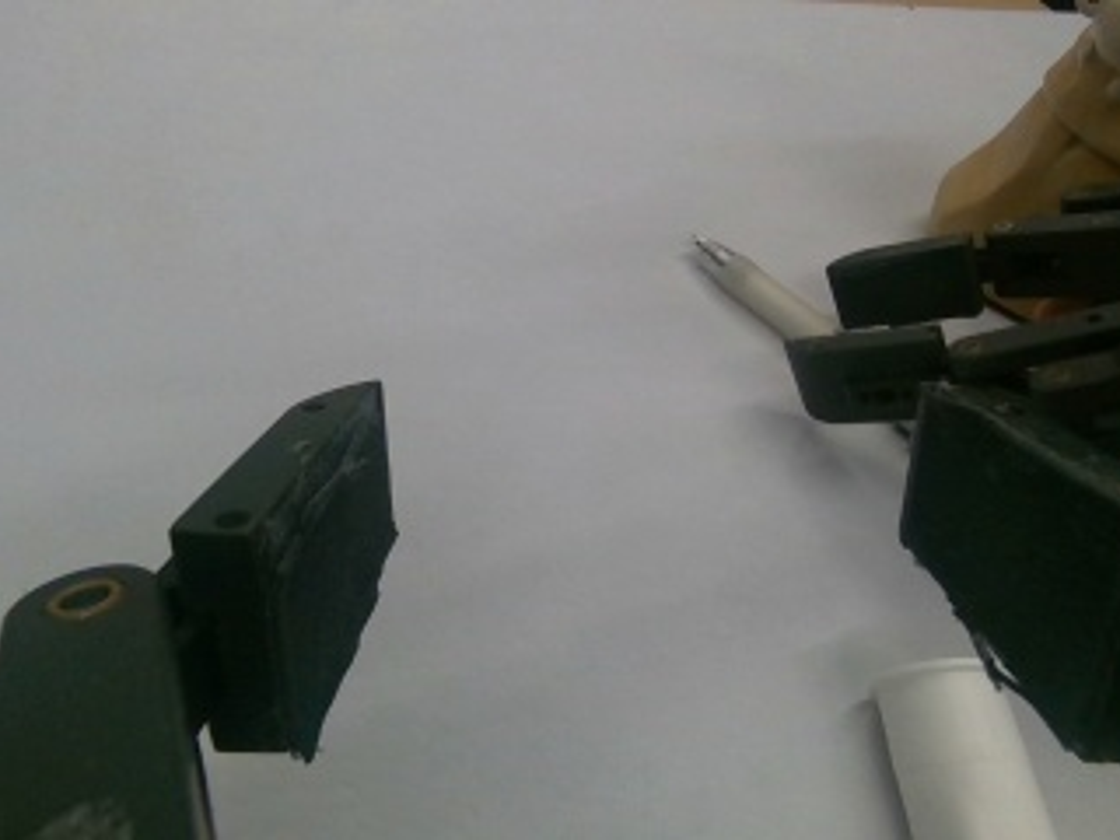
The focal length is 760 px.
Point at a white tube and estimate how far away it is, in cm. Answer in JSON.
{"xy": [964, 775], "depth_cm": 13.7}
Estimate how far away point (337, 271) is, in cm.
21.0
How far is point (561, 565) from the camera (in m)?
0.169
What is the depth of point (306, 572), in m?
0.076
